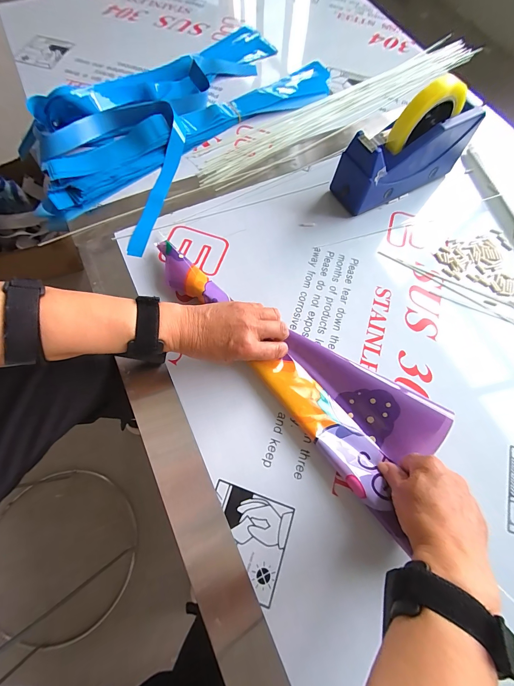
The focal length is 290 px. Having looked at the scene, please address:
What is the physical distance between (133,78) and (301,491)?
28.73 inches

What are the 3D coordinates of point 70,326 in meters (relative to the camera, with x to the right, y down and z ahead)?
(-0.163, -0.014, 0.254)

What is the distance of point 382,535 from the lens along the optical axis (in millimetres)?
307

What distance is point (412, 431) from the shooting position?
0.331 meters

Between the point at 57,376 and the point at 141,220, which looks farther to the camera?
the point at 141,220

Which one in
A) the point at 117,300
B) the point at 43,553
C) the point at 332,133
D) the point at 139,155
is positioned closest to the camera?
the point at 117,300

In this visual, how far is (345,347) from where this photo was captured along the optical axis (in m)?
0.383

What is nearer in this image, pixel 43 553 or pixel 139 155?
pixel 139 155

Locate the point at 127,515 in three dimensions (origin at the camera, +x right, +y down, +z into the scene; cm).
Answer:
(-32.4, 43.1, 73.1)

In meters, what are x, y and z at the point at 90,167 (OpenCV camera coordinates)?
(-0.268, -0.282, 0.470)

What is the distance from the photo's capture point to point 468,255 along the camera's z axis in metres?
0.440

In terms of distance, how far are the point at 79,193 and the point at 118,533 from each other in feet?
2.452

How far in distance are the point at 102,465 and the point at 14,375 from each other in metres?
0.560

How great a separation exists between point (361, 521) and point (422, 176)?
1.623ft

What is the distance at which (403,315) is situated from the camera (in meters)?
0.403

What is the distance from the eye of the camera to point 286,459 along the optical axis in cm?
33.6

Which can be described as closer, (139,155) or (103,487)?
(139,155)

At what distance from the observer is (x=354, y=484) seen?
12.17 inches

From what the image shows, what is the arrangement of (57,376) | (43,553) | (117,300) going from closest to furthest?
(117,300) < (57,376) < (43,553)

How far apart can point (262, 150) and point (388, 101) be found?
0.903 feet

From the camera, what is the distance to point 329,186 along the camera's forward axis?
0.478 meters

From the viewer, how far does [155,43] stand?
2.266ft

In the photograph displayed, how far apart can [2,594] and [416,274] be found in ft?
3.607
